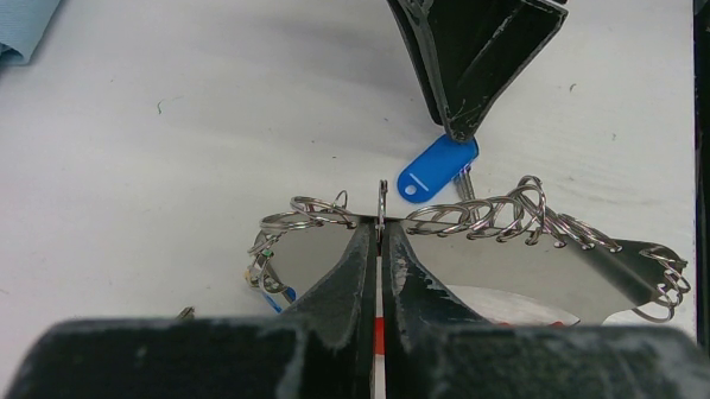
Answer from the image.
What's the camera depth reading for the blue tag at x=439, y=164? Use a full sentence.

The photo places the blue tag at x=439, y=164 at a depth of 24.6 cm.

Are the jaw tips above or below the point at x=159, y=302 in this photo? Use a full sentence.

The jaw tips appear above the point at x=159, y=302 in the photo.

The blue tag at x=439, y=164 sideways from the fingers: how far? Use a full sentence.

The side-to-side move that centers the gripper on the blue tag at x=439, y=164 is 3.1 cm to the right.

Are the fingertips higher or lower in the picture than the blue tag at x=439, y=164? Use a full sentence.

The fingertips are lower in the picture.

